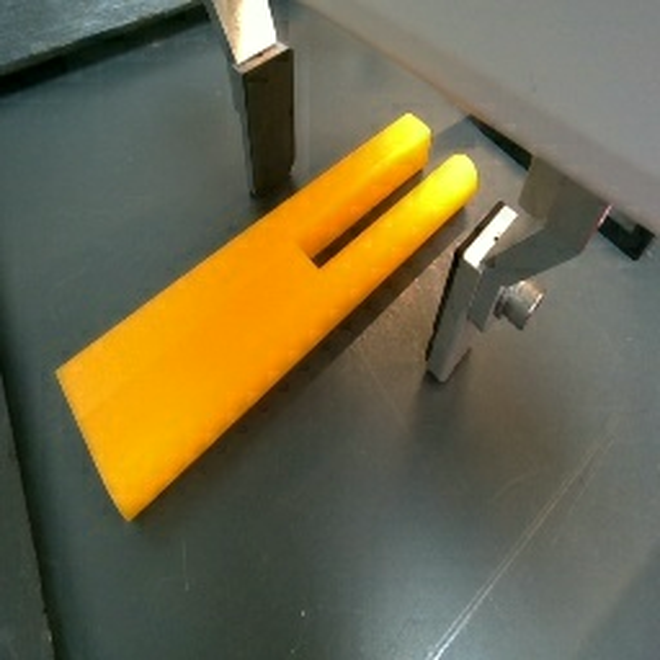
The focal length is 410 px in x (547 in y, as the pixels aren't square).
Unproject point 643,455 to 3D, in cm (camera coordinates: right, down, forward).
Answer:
(9.7, 2.8, 12.1)

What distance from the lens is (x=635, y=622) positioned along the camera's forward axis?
10.1 cm

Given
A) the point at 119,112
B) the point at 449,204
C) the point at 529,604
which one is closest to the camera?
the point at 529,604

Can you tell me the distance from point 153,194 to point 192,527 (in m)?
0.108

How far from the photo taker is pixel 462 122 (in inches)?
7.78

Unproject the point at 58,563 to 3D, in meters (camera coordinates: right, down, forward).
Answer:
(-0.068, 0.044, 0.103)

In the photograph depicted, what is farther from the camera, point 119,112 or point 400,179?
point 119,112

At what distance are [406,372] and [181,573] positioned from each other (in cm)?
7.9

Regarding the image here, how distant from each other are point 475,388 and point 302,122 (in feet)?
0.407

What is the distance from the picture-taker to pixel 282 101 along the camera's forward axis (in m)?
0.146

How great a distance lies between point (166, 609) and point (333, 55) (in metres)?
0.212

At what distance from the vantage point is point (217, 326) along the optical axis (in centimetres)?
12.0

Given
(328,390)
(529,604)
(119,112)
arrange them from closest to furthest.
(529,604) < (328,390) < (119,112)

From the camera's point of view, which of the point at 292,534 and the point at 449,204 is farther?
the point at 449,204

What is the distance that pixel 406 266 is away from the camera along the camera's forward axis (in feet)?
0.501

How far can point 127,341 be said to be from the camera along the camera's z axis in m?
0.116

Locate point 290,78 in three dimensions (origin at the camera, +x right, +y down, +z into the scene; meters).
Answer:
(-0.012, -0.069, 0.145)

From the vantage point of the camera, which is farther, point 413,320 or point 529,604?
point 413,320

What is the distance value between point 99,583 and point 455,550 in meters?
0.092

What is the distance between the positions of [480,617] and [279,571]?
51 mm

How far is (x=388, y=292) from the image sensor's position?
0.482ft

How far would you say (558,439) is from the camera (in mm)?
123

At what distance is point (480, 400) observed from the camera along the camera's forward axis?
0.128 metres
